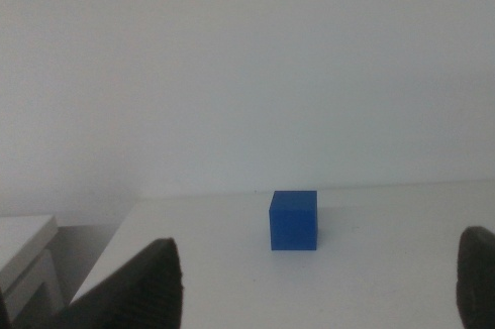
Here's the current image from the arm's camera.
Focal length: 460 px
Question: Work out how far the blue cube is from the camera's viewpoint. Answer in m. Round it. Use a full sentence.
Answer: The estimated depth of the blue cube from the camera is 0.50 metres.

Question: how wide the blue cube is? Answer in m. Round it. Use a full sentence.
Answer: The blue cube has a width of 0.05 metres.

